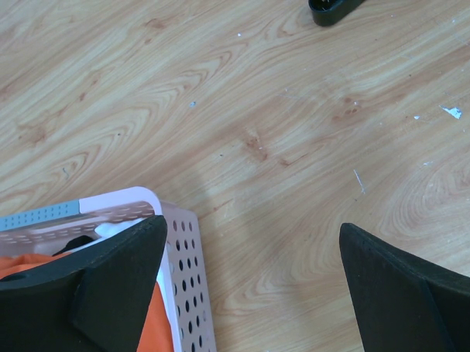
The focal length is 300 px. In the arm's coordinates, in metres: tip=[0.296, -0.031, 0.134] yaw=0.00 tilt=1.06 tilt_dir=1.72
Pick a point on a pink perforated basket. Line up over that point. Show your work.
Pink perforated basket: at (42, 231)
Where the gripper would land: (288, 232)
Error right in the image ≈ -0.199 m
Error up in the image ≈ -0.004 m
Image right, in the arm's axes = (cos(yaw), sin(yaw)) = (cos(0.00), sin(0.00)) = (1.000, 0.000)
Image up, in the arm's axes = (-sin(yaw), cos(yaw)) = (0.000, 1.000)
Move = error right × image right + error up × image up = -0.199 × (1.000, 0.000) + (-0.004) × (0.000, 1.000) = (-0.199, -0.004) m
Target = tip + move = (0.296, -0.031) + (-0.199, -0.004) = (0.097, -0.035) m
Distance to move = √((-0.199)² + (-0.004)²) = 0.199 m
Lined up before moving (within 0.02 m)? 0.199 ≥ 0.02, so no
